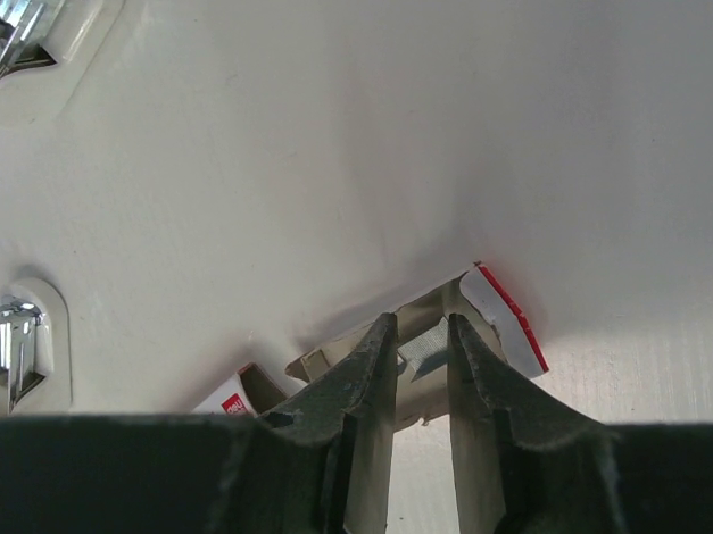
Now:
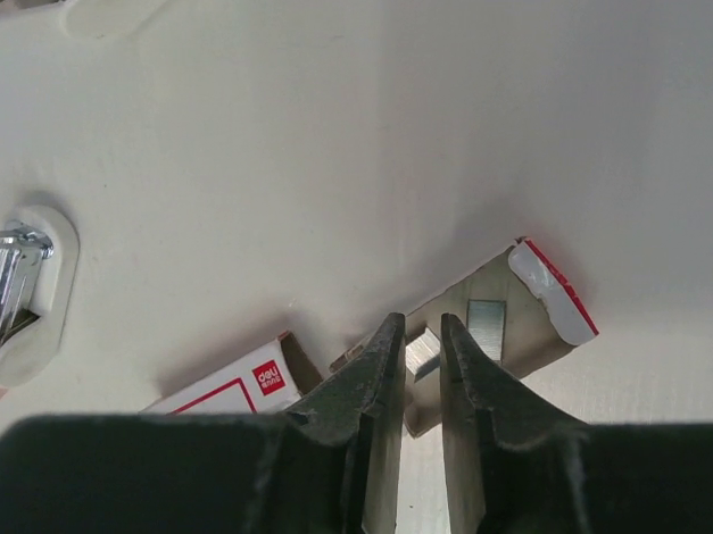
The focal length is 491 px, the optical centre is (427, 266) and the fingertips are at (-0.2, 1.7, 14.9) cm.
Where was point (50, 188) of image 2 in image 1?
[33, 260]
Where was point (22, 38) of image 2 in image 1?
out of view
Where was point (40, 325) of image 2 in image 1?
[47, 384]
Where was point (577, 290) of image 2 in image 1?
[527, 318]
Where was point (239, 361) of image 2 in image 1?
[211, 396]
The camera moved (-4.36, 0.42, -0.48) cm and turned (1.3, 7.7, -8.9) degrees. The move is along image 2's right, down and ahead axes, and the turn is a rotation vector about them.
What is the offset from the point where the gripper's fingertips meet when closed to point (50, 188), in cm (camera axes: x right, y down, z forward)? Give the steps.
Same point in image 1: (33, 260)
Lens distortion: small
Corrected for the turn = (33, 260) rotated by (-1.3, -7.7, 8.9) degrees = (-83, 197)
Disparity in x = -83 - 50 = -133 px
Pixels from centre = -83 - 427 = -510 px
Depth = (focal length * move right - pixels from centre * move ahead) / disparity = (491 * (-4.36) - (-510) * (-0.48)) / (-133) = (-2140.76 - 244.8) / (-133) = -2385.56 / (-133) = 17.9 cm
Right of the camera: about -13.9 cm
Down from the camera: about -2.9 cm
Offset = (right, down, depth) - fingertips = (-13.9, -2.9, 17.9) - (-0.2, 1.7, 14.9) = (-13.7, -4.6, 3.0) cm
Would closing now pinch that exact spot? no
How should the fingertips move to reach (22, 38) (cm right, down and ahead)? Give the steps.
Same point in image 1: out of view, so can't triangulate
Depth by eye: about 16.5 cm
Right of the camera: about -13.8 cm
Down from the camera: about -7.8 cm
Offset = (right, down, depth) - fingertips = (-13.8, -7.8, 16.5) - (-0.2, 1.7, 14.9) = (-13.6, -9.5, 1.6) cm
Would closing now pinch that exact spot? no
